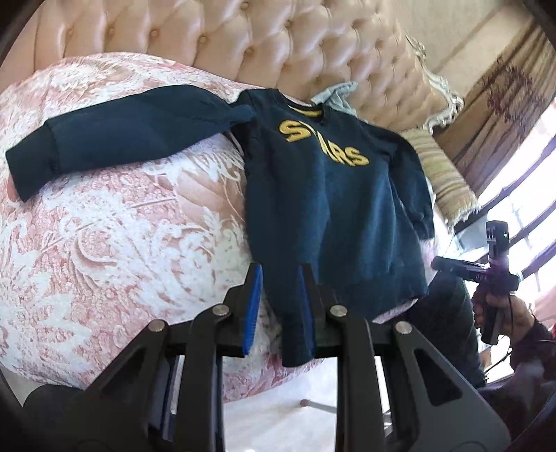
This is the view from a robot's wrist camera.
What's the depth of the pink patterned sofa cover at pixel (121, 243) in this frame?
about 4.7 in
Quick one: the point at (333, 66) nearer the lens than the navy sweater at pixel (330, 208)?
no
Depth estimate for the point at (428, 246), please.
about 15.6 in
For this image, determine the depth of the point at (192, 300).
about 5.2 in
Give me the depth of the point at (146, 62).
about 10.7 in
